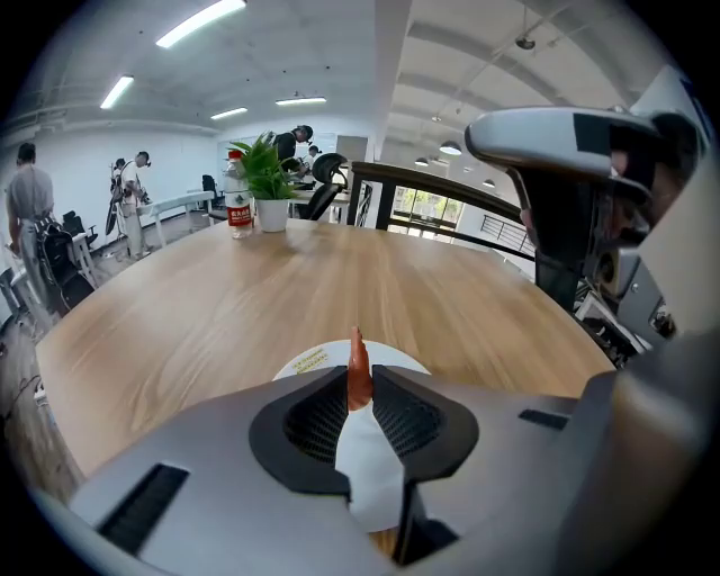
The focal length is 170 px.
Query: Estimate how far from the lens point (x=221, y=264) is.
Result: 284mm
Query: Depth ordering question: the bottle at (x=239, y=204) in front of point (x=512, y=326) relative to the camera? (yes/no)
Result: no
Query: The orange-red shrimp at (x=360, y=368) and the potted plant at (x=266, y=181): distance?
Result: 493mm
Query: What is the depth value of point (x=267, y=275)?
Result: 280mm
